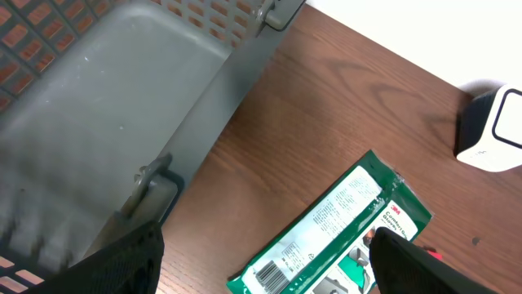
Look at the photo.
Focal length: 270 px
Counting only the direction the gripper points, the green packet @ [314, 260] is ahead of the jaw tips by 18 cm.
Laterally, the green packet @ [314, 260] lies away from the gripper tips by 7 cm right.
